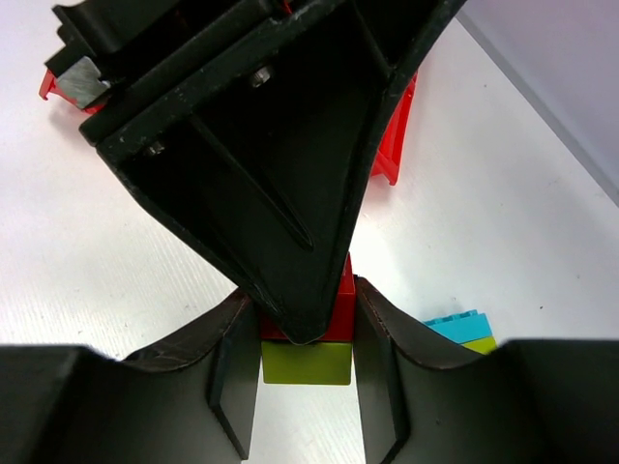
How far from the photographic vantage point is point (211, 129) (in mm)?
82

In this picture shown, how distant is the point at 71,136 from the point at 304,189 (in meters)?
0.388

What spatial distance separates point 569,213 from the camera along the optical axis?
1.278 ft

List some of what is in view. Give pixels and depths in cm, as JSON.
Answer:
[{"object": "lime green brick", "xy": [307, 363], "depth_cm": 13.2}]

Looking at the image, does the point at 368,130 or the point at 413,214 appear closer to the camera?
the point at 368,130

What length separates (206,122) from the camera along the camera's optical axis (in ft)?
0.267

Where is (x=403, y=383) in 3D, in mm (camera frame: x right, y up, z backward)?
(17, -26, -65)

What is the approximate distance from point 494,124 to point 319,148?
402 mm

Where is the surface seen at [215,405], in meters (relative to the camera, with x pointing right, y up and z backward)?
(-0.018, -0.034, -0.074)

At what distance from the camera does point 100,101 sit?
75mm

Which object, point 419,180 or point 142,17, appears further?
point 419,180

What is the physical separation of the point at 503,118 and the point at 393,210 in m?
0.178

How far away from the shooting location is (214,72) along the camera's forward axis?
7.1 cm

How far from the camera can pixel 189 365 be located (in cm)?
6.3

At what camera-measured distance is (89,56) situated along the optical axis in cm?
7.1

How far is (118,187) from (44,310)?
0.421 feet

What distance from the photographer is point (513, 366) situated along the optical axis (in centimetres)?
3.6

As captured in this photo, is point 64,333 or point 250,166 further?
point 64,333
